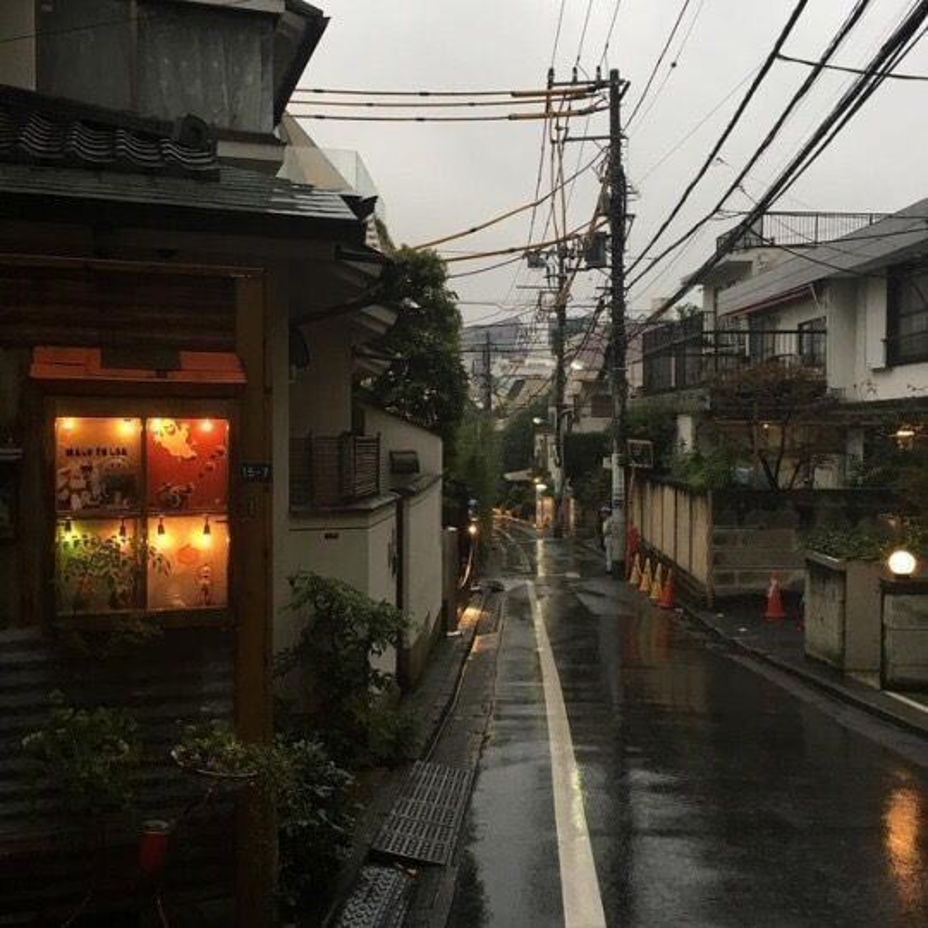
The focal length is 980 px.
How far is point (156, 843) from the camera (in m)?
4.38
